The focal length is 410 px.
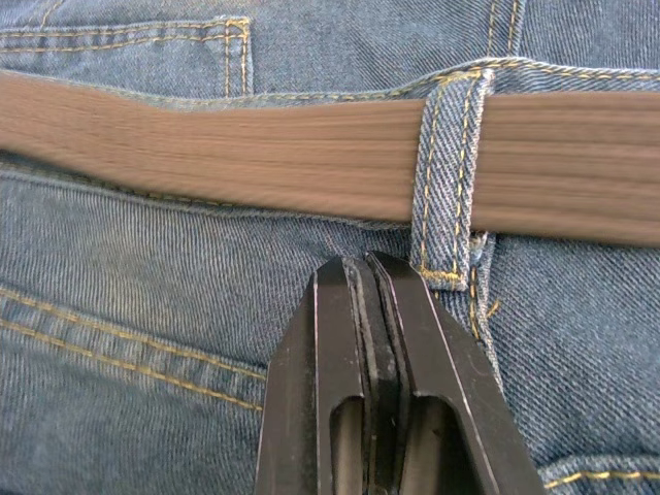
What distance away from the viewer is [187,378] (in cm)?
9.6

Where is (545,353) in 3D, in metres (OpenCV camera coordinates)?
(0.045, 0.023, 0.083)

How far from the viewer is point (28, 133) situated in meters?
0.122

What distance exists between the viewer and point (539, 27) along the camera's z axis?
0.113 meters

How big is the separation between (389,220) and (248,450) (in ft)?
0.195

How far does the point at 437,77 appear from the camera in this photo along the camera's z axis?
10.5 cm

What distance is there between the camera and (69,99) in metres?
0.124

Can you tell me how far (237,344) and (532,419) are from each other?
6.6 centimetres

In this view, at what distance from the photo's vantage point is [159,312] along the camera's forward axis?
10.4 centimetres

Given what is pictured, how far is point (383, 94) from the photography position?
0.112 m

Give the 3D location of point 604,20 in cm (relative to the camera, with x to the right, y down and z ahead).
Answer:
(7.6, -6.1, 10.9)

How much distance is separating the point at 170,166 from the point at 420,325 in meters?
0.081

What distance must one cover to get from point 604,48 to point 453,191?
0.062 meters

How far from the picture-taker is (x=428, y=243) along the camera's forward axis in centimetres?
8.9

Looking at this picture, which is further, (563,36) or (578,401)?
(563,36)

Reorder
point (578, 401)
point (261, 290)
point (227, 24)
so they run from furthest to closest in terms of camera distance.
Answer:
point (227, 24)
point (261, 290)
point (578, 401)

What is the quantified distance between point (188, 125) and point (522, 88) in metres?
0.089

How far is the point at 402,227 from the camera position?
0.322 feet

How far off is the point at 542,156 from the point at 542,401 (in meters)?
0.052

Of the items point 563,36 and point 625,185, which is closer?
point 625,185

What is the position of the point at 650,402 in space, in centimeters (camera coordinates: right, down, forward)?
(5.9, 3.0, 7.3)

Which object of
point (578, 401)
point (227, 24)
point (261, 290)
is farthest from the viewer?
point (227, 24)
